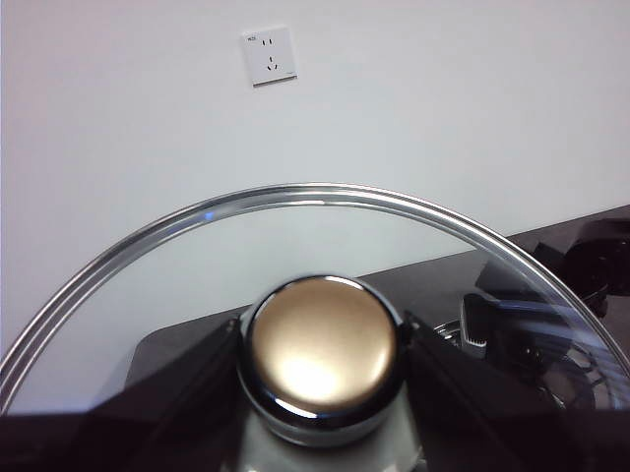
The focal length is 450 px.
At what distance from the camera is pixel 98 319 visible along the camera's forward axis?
3.077 ft

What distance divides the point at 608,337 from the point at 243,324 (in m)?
0.154

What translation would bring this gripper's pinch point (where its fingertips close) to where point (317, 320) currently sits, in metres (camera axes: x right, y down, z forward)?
(-0.001, -0.005, -0.018)

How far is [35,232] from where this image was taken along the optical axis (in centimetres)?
86.9

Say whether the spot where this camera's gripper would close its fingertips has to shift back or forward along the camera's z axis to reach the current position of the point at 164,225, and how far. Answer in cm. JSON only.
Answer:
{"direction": "forward", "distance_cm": 6.4}

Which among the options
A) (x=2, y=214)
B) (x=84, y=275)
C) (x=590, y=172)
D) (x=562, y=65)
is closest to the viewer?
(x=84, y=275)

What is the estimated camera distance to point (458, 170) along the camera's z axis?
1.011 meters

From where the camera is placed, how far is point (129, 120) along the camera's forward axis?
0.835 metres

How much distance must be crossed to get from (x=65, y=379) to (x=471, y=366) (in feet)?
3.542

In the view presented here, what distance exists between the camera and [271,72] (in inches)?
33.78

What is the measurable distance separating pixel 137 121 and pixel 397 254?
24.48 inches

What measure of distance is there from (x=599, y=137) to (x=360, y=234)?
61.9cm

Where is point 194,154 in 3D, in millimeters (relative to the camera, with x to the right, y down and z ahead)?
(-252, -161, 881)

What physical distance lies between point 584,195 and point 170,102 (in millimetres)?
992

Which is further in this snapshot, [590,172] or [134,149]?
[590,172]

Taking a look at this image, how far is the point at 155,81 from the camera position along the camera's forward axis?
81.9cm

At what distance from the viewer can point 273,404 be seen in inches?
4.03

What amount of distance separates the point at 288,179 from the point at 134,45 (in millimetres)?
368

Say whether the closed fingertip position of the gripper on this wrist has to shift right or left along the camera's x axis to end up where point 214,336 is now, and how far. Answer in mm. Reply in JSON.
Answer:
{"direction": "left", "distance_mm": 27}

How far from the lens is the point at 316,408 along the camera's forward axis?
10.1 centimetres

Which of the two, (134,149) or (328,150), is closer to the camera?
(134,149)

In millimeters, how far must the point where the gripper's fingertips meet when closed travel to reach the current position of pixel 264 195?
101

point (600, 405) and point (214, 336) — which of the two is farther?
point (600, 405)

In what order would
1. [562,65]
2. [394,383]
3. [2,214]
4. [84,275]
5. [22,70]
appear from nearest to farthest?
[394,383]
[84,275]
[22,70]
[2,214]
[562,65]

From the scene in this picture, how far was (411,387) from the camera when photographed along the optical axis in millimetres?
122

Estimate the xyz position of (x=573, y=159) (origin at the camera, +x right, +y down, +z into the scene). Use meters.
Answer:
(0.600, -0.184, 1.075)

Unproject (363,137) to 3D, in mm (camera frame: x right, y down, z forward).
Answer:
(86, -208, 931)
